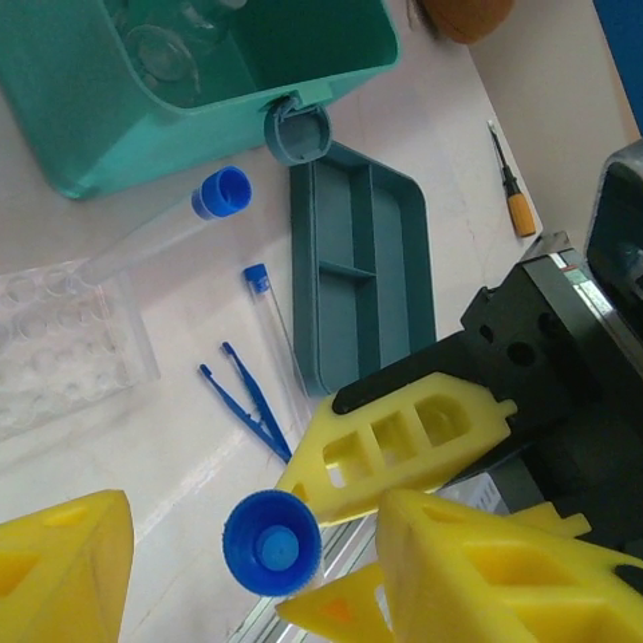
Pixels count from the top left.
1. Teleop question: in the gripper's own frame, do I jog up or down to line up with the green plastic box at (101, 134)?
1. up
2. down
1. up
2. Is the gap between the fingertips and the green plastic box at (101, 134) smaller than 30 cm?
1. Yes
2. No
1. Yes
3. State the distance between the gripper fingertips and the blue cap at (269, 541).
0.6 cm
